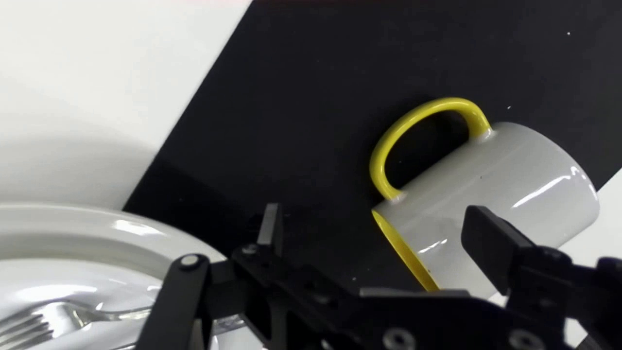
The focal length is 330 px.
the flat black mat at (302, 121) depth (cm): 18.6
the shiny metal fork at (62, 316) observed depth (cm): 17.5
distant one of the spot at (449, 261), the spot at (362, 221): spot at (362, 221)
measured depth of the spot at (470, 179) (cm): 18.7
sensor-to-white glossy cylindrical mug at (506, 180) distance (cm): 17.9
